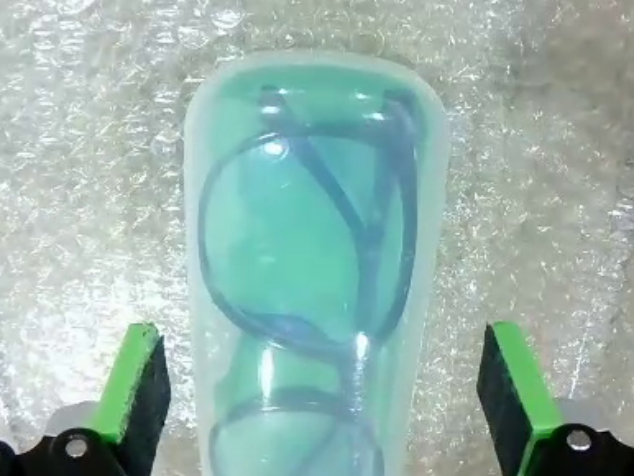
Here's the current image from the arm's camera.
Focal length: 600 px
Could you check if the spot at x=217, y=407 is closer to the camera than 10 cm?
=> nope
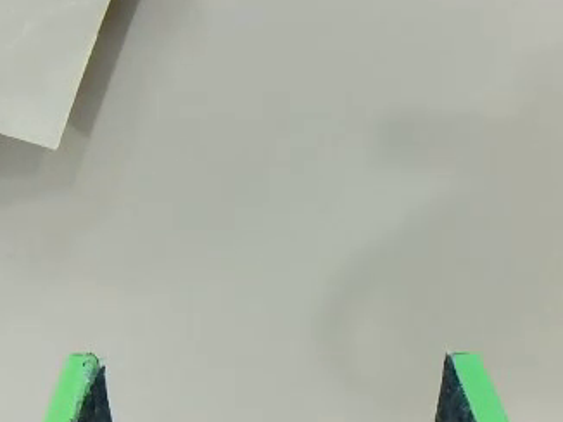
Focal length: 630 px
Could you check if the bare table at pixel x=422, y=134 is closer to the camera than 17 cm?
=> nope
